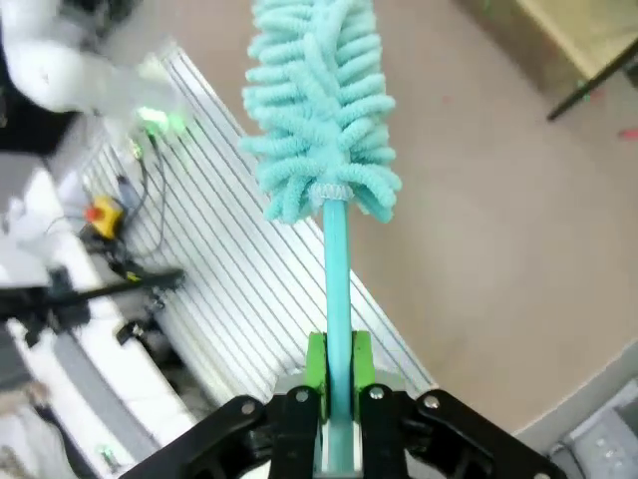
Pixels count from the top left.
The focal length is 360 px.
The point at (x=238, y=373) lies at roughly 784 millimetres from the camera.
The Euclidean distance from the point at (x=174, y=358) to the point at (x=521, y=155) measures 845 millimetres.
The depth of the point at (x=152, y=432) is 750 millimetres.
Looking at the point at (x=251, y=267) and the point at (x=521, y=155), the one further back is the point at (x=251, y=267).
